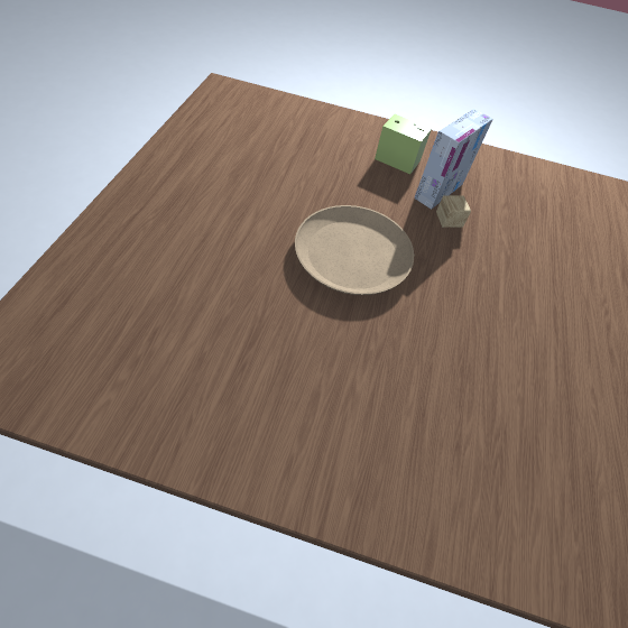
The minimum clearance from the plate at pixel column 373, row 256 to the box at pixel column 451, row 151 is 10 cm.
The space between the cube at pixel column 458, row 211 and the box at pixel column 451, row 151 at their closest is 1 cm.
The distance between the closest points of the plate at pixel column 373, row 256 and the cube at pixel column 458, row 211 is 9 cm.
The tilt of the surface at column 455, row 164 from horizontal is 89 degrees.
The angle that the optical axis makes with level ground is 55 degrees.
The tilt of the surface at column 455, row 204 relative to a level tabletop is 1 degree.
